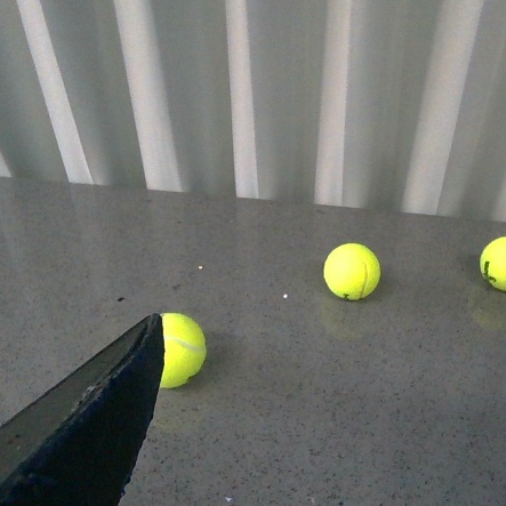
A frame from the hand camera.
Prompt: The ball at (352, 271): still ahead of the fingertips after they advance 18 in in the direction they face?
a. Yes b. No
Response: b.

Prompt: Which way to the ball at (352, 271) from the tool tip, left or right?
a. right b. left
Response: a.

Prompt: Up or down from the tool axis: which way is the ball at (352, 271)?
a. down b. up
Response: a.

